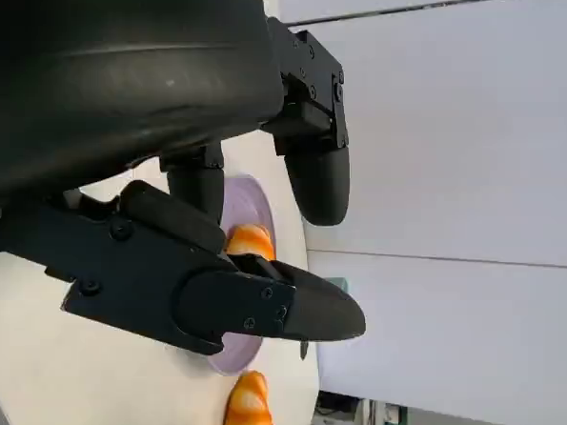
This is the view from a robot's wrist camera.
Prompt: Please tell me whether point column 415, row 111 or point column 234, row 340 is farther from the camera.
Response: It's point column 415, row 111.

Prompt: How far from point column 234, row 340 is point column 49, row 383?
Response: About 23 centimeters, straight-line.

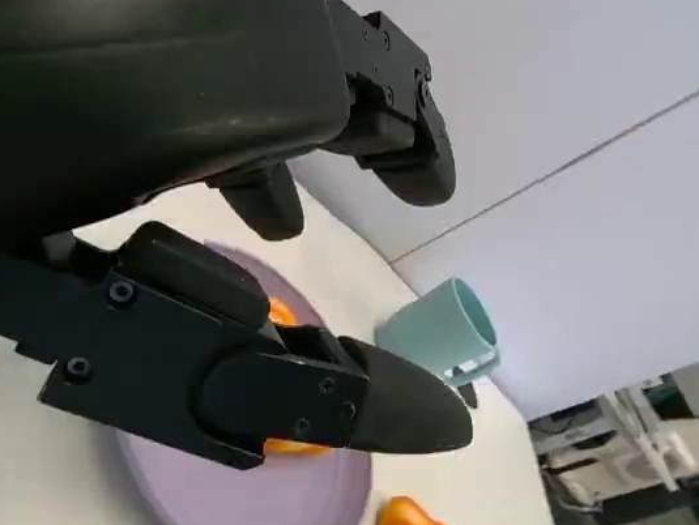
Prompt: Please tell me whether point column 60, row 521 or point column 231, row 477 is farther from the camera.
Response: It's point column 231, row 477.

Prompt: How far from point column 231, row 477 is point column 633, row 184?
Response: About 51 centimeters, straight-line.

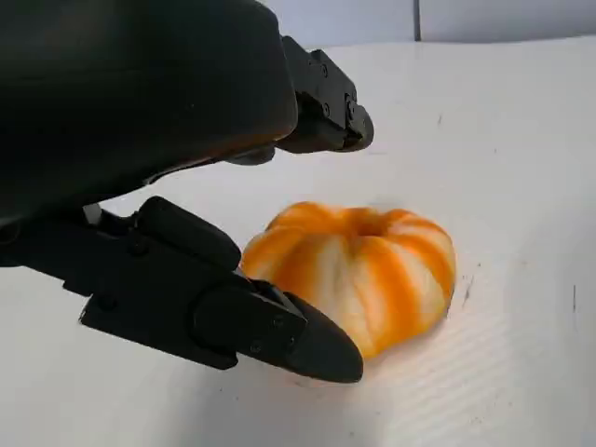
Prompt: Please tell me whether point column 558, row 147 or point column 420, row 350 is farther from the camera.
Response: It's point column 558, row 147.

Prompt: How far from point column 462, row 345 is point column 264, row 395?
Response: About 10 centimeters, straight-line.

